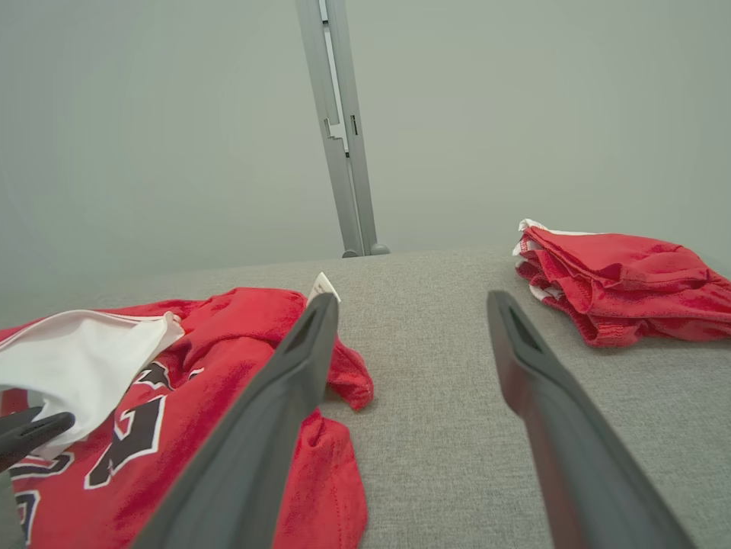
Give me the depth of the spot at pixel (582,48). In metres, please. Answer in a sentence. The range from the camera to the spot at pixel (582,48) is 0.514 m.
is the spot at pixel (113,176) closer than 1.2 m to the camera yes
